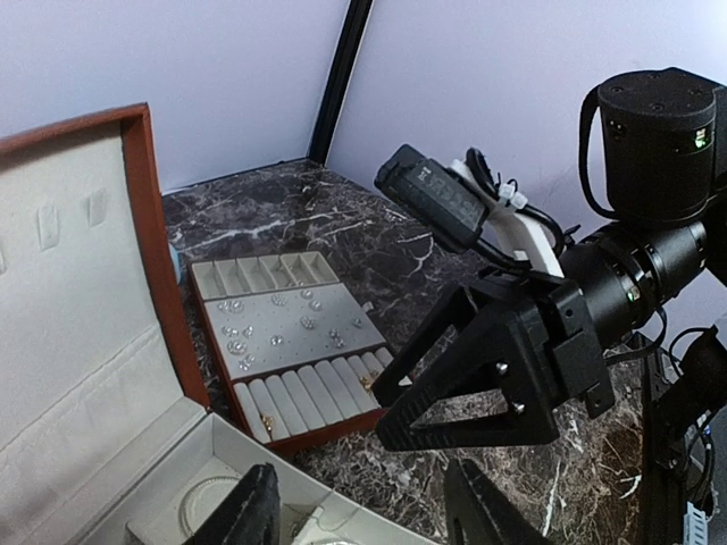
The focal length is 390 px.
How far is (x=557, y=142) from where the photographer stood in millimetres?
545

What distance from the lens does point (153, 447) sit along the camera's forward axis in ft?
0.596

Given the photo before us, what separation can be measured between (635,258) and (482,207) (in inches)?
3.32

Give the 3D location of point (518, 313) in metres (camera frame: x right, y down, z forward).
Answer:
(0.063, 0.015, 0.140)

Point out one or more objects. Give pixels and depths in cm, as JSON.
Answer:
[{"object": "box lid", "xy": [80, 284], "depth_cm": 14.0}, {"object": "tray", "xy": [284, 328], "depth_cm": 33.7}]

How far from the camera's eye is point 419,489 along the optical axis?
266 millimetres

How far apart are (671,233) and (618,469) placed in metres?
0.309

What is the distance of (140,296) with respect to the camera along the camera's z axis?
174 millimetres

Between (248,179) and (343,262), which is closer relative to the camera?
(343,262)

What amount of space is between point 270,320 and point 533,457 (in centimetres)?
27.7

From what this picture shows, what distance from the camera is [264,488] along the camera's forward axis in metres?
0.078

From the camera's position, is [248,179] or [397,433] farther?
[248,179]

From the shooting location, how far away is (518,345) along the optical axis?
139 millimetres

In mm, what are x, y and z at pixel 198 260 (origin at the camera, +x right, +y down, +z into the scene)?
(-172, -15, 408)

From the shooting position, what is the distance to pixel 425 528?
24.0cm

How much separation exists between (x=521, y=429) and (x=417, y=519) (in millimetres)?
153

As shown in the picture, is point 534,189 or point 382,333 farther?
point 534,189

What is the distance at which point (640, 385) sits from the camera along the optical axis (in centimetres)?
44.5
